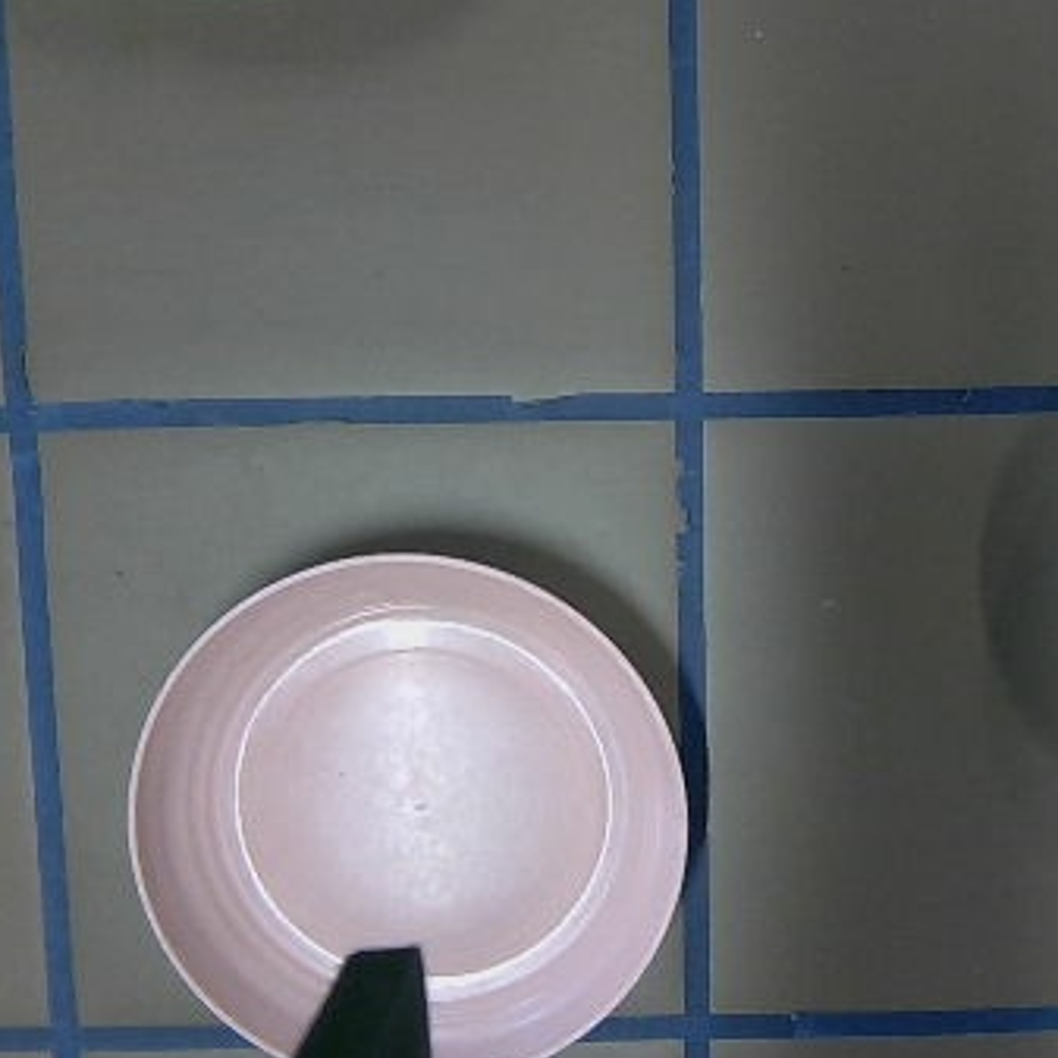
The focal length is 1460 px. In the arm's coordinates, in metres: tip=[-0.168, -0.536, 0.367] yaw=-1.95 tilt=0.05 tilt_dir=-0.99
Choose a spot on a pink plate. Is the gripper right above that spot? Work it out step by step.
Pink plate: pixel (403, 751)
Spot straight below the gripper: (764, 529)
Error right in the picture ≈ -0.138 m
Error up in the picture ≈ -0.082 m
Picture right, in the arm's axes = (cos(yaw), sin(yaw)) = (cos(-1.95), sin(-1.95)) = (-0.370, -0.929)
Picture up, in the arm's axes = (-sin(yaw), cos(yaw)) = (0.929, -0.370)
Move = error right · picture right + error up · picture up = -0.138 · (-0.370, -0.929) + (-0.082) · (0.929, -0.370) = (-0.025, 0.159) m
Goal = tip + move = (-0.168, -0.536) + (-0.025, 0.159) = (-0.193, -0.377) m
Length of the move = √((-0.025)² + 0.159²) = 0.161 m
Lined up (within 0.02 m)? 0.161 ≥ 0.02, so no
